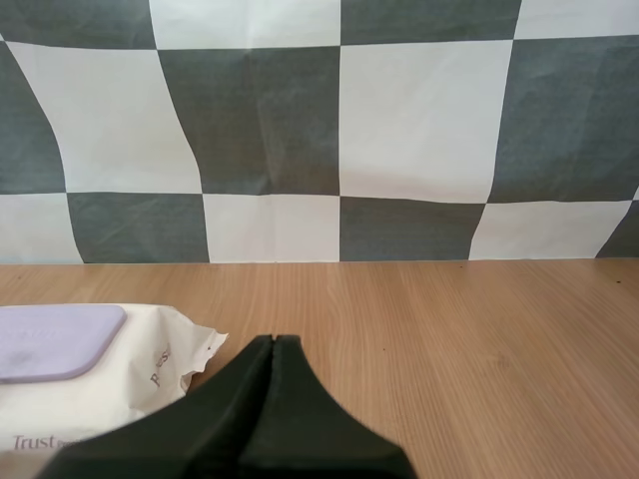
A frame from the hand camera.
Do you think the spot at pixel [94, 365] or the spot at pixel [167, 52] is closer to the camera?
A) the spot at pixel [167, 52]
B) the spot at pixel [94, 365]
B
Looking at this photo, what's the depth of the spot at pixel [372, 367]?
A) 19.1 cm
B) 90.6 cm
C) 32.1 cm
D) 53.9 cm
C
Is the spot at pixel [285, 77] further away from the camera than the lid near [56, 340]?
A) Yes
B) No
A
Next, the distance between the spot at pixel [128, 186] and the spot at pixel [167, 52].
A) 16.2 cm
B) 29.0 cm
A
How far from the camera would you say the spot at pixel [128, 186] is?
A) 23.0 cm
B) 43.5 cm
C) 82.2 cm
B
